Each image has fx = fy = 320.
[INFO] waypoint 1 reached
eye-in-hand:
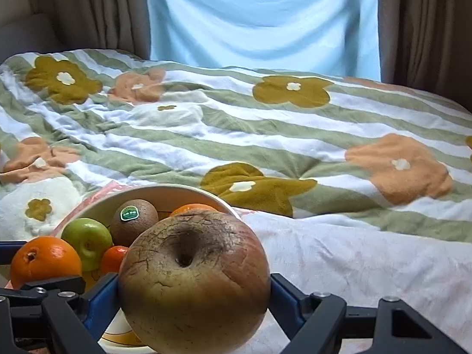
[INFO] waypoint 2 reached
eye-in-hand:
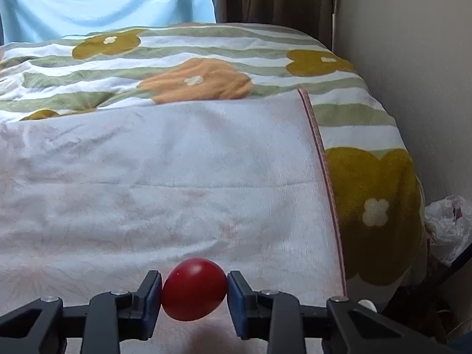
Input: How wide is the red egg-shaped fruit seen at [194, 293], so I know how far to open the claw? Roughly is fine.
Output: The real-world width of the red egg-shaped fruit seen at [194, 293] is close to 31 mm.
